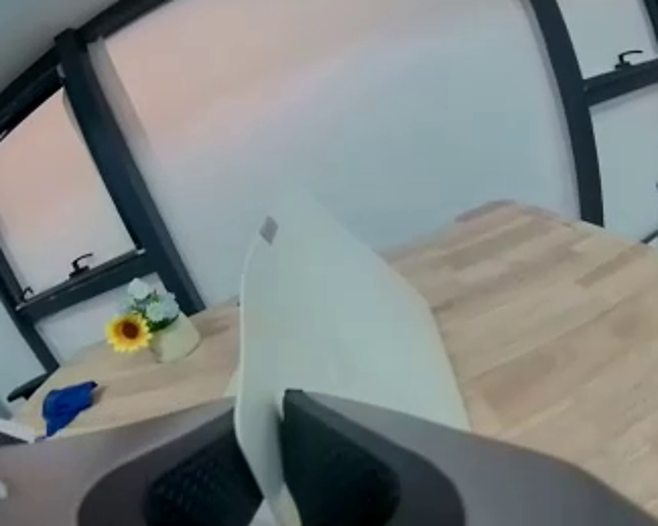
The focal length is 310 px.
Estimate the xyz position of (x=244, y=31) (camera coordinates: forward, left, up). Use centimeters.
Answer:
(80.9, 25.3, 75.3)

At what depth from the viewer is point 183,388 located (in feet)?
1.603

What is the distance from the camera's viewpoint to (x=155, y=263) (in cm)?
96.3

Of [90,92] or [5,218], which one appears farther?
[5,218]

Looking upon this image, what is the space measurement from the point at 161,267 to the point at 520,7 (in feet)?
5.463

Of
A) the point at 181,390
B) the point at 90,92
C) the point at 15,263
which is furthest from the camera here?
the point at 15,263

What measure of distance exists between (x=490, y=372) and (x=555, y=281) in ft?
0.678

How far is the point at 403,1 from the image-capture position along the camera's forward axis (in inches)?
32.75

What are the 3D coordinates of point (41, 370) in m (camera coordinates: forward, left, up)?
(1.035, 1.329, -0.545)

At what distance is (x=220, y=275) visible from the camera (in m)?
1.098

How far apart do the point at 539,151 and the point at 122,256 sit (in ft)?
5.464

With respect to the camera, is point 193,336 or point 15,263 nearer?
point 193,336

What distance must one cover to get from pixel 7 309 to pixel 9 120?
84.3cm

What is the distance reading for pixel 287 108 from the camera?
91.8cm

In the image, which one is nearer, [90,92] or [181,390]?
[181,390]

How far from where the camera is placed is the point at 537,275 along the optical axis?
0.460 meters

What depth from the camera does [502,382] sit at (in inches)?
12.59

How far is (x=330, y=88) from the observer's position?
0.912m

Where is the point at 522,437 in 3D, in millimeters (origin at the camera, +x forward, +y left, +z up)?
(254, -188, -166)

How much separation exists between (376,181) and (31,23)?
4.122 ft

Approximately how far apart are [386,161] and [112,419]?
1041 millimetres

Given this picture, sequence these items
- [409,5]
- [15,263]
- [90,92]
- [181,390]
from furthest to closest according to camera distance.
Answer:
[15,263]
[409,5]
[90,92]
[181,390]

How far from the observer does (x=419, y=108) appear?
3.174 feet
